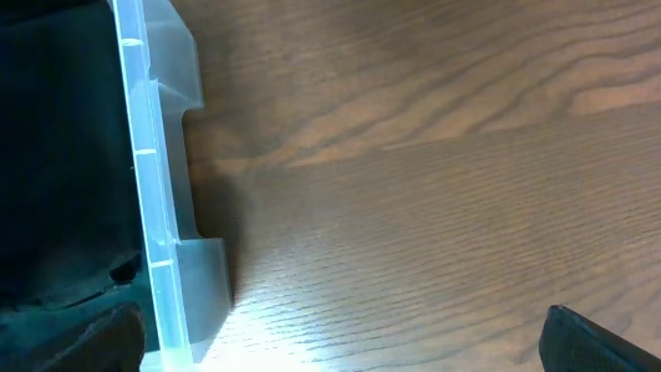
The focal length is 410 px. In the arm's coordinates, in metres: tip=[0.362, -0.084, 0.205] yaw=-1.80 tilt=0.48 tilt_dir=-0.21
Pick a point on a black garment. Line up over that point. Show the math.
Black garment: at (44, 214)
Where the gripper would land: (344, 249)
Gap right in the image ≈ -0.182 m
Gap up in the image ≈ 0.025 m
Image right, in the arm's axes = (cos(yaw), sin(yaw)) = (cos(-1.80), sin(-1.80)) = (-0.227, -0.974)
Image up, in the arm's axes = (-sin(yaw), cos(yaw)) = (0.974, -0.227)
Move = gap right × image right + gap up × image up = -0.182 × (-0.227, -0.974) + 0.025 × (0.974, -0.227) = (0.066, 0.172) m
Goal = tip + move = (0.362, -0.084) + (0.066, 0.172) = (0.428, 0.088) m
Distance to move = √(0.066² + 0.172²) = 0.184 m
Lined up before moving (within 0.02 m)? 0.184 ≥ 0.02, so no
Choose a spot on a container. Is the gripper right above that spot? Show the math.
Container: at (161, 83)
Where the gripper would land: (344, 249)
Gap right in the image ≈ -0.094 m
Gap up in the image ≈ 0.094 m
Image right, in the arm's axes = (cos(yaw), sin(yaw)) = (cos(-1.80), sin(-1.80)) = (-0.227, -0.974)
Image up, in the arm's axes = (-sin(yaw), cos(yaw)) = (0.974, -0.227)
Move = gap right × image right + gap up × image up = -0.094 × (-0.227, -0.974) + 0.094 × (0.974, -0.227) = (0.113, 0.070) m
Goal = tip + move = (0.362, -0.084) + (0.113, 0.070) = (0.475, -0.014) m
Distance to move = √(0.113² + 0.070²) = 0.133 m
Lined up (within 0.02 m)? 0.133 ≥ 0.02, so no
